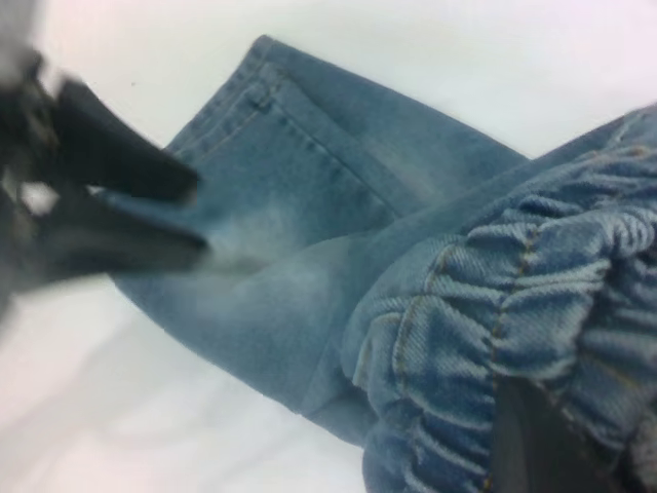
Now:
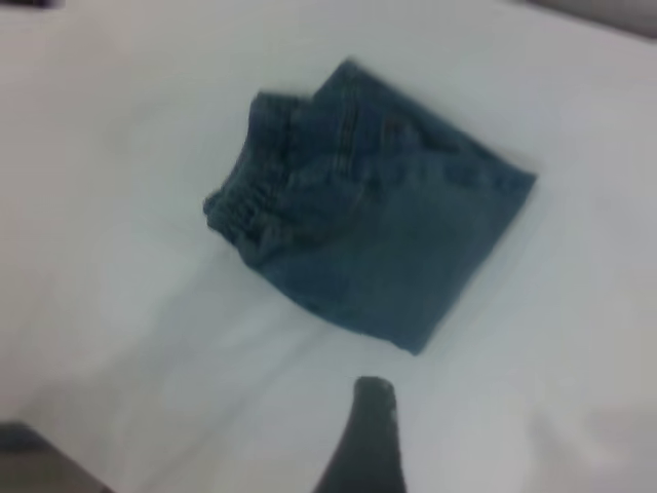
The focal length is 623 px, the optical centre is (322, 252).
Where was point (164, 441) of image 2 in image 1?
out of view
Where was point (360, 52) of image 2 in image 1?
[339, 53]
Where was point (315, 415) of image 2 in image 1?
out of view
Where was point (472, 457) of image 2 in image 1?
out of view
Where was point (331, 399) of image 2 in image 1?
out of view
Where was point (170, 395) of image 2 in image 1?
out of view
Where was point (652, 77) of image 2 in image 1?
out of view
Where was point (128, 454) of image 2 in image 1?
out of view
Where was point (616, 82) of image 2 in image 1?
out of view
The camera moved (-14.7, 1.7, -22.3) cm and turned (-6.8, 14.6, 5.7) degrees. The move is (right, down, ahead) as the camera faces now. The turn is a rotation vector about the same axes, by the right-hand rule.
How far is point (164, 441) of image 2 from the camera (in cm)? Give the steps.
Same point in image 1: out of view, so can't triangulate
Estimated depth ~ 58.9 cm
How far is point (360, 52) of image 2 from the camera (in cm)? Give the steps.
Same point in image 1: (339, 53)
Lens distortion: small
With the camera's turn undone = (339, 53) rotated by (6.8, -14.6, -5.7) degrees = (149, -33)
Disparity in x = 149 - 360 = -211 px
Pixels from centre = 149 - 322 = -173 px
Depth = (focal length * move right - pixels from centre * move ahead) / disparity = (623 * (-14.7) - (-173) * (-22.3)) / (-211) = (-9158.1 - 3857.9) / (-211) = -13016 / (-211) = 61.7 cm
